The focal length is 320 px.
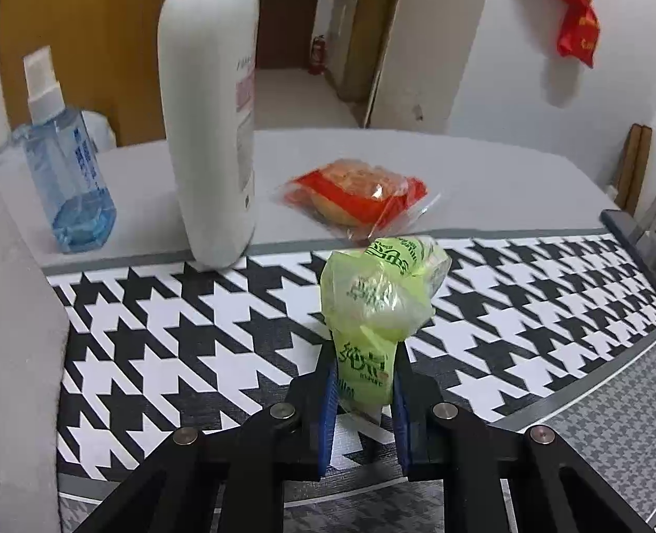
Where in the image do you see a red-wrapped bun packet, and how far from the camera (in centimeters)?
(360,193), 18.9 centimeters

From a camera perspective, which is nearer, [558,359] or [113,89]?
[558,359]

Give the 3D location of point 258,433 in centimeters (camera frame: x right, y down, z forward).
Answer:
(-1.8, 4.2, 7.1)

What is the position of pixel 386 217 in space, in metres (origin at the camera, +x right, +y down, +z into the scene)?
(0.033, -0.028, 0.180)

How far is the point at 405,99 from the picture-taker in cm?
141.1

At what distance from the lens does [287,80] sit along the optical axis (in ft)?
9.089

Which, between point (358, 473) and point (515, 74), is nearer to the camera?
point (358, 473)

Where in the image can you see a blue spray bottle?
(68, 164)

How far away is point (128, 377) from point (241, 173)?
109 mm

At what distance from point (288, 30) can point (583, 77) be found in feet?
9.652

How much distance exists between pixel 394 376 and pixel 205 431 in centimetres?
8.0

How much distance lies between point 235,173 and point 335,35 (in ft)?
10.550

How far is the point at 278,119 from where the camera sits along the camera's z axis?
2.068 meters

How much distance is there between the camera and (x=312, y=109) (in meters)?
2.258

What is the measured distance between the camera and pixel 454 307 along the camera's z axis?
0.543ft

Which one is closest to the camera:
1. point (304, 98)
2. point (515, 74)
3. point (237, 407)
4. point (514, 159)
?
point (237, 407)

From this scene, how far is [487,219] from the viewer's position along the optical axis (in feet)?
0.740

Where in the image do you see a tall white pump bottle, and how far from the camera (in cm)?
[209, 112], 10.6 cm

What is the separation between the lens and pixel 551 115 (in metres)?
1.089

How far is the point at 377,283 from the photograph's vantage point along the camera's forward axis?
116mm

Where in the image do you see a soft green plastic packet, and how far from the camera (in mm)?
[378,300], 110 mm
